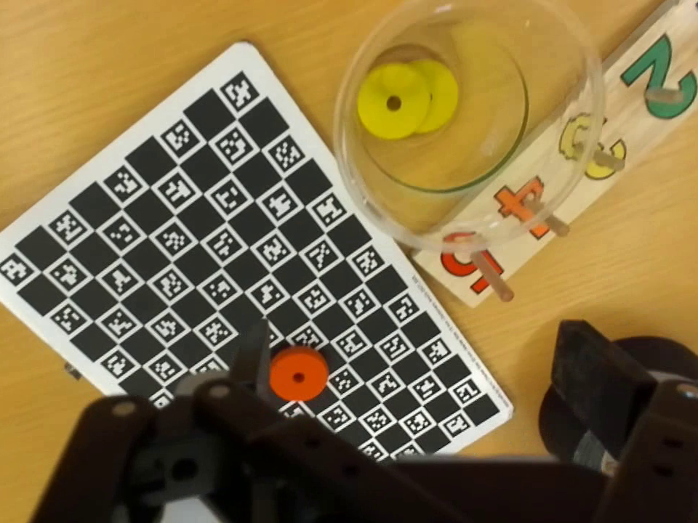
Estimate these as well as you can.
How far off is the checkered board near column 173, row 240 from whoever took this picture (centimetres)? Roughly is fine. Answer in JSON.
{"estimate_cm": 29}
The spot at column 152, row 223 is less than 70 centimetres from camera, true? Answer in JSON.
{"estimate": true}
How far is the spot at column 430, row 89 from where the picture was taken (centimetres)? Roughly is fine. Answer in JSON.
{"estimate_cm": 28}
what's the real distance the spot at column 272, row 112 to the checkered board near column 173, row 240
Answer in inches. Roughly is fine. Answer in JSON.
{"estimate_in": 4}
